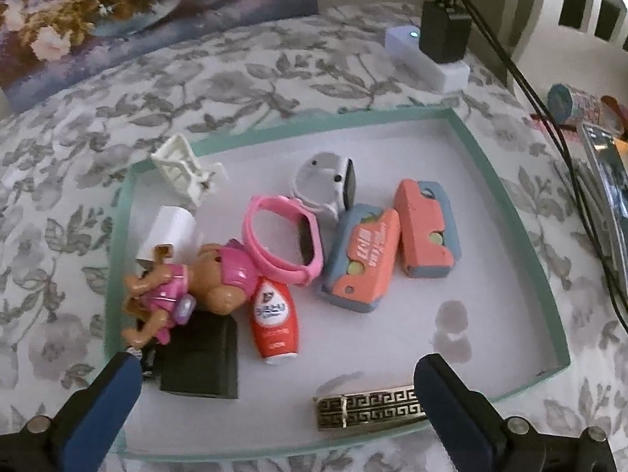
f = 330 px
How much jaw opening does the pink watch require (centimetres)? 4.9 cm.
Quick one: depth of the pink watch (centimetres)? 19.5 cm.
